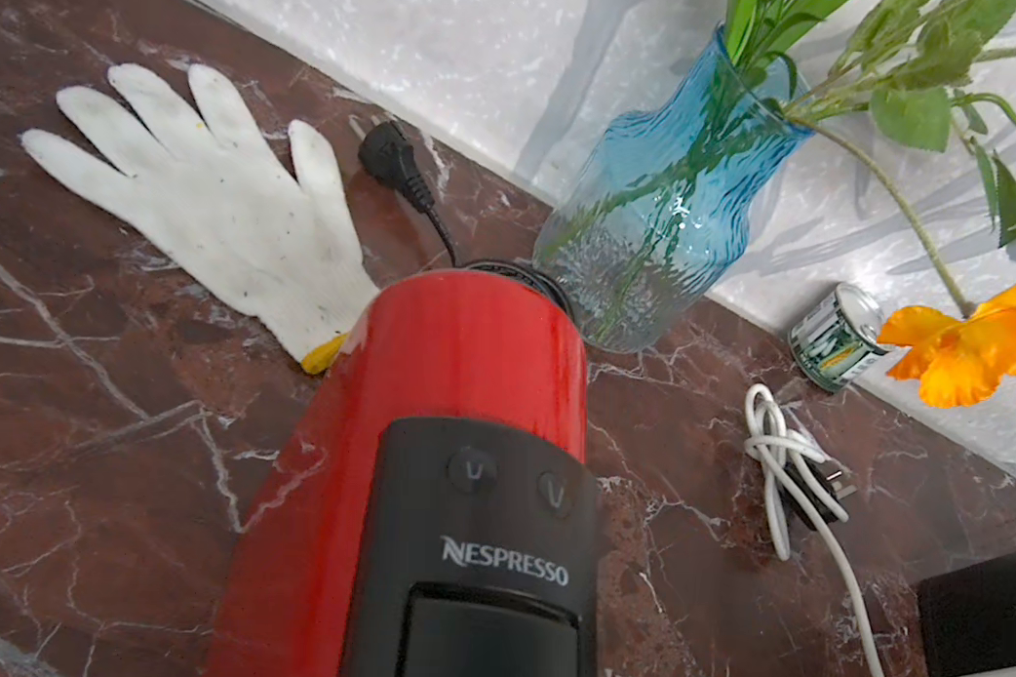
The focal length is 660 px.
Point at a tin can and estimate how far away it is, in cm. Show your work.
Pixel: (834, 336)
Edges: (804, 373), (877, 303)
Size in the image = √((877 - 804)² + (373 - 303)²) = 101 px
True size ≈ 9.4 cm
Distance = focal length × true size / size in the image = 660 × 9.4 / 101 = 61.4 cm
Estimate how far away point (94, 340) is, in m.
0.32
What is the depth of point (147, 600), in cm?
29.0
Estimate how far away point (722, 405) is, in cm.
55.5
